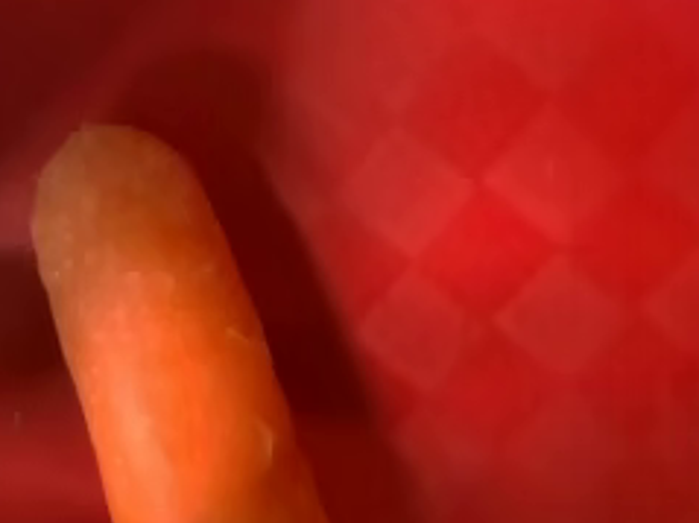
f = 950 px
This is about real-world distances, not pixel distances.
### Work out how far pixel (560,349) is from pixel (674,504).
Roughly 2.7 cm.

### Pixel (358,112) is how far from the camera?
About 11.1 cm from the camera.

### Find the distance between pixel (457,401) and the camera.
Approximately 12.0 cm.

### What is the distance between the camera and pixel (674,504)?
The camera is 12.2 cm from pixel (674,504).

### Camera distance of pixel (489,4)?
10.7 cm or so.

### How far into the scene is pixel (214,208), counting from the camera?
The depth is 11.5 cm.

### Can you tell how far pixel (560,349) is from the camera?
That's 11.7 cm.

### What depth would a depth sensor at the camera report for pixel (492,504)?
Estimated at 12.3 cm.

